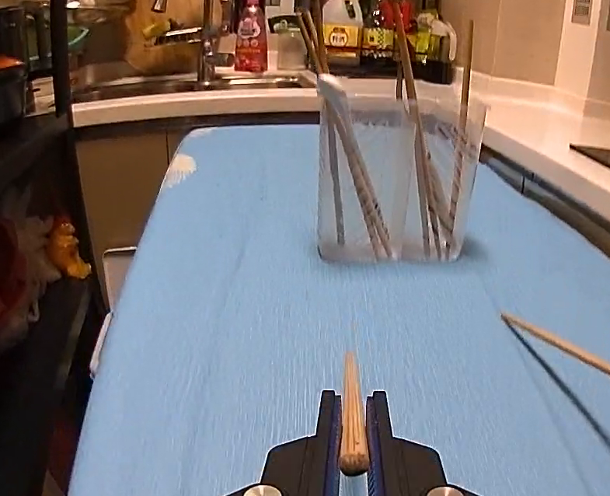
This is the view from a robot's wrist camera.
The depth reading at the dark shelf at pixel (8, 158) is 60.8 cm.
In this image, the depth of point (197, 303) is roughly 38.1 cm.
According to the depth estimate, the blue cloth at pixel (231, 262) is 44.3 cm from the camera.
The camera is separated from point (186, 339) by 34.0 cm.
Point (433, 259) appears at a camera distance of 45.5 cm.
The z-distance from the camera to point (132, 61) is 135.2 cm.
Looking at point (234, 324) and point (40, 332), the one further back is point (40, 332).
